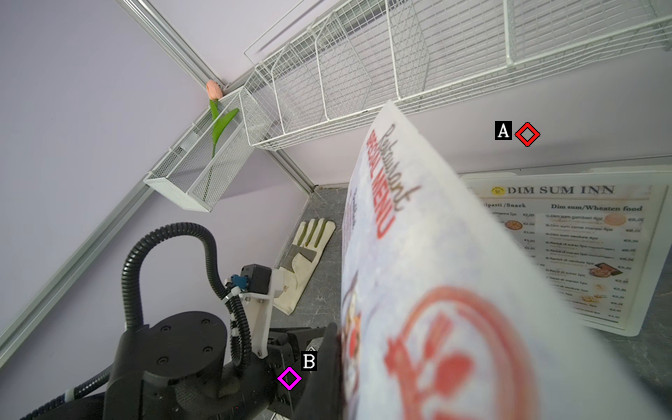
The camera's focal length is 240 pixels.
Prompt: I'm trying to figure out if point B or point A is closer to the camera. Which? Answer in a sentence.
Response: In the comparison between point B and point A, the closer to the camera is point B.

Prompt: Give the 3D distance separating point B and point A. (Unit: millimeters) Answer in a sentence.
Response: Measured in 3D, the distance from point B to point A is 514 millimeters.

